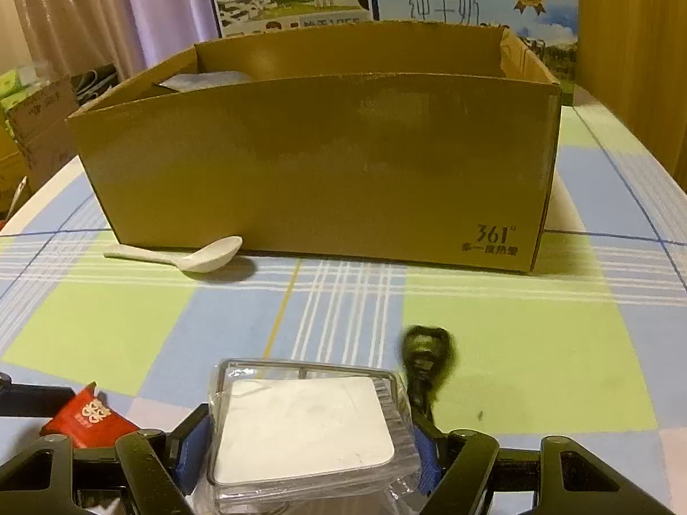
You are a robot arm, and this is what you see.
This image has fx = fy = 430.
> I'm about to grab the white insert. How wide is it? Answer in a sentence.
Side to side, the width of the white insert is about 1.9 inches.
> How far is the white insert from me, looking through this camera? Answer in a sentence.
The white insert has a depth from the camera of 4.8 inches.
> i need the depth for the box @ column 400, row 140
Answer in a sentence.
The camera is separated from the box @ column 400, row 140 by 8.7 inches.
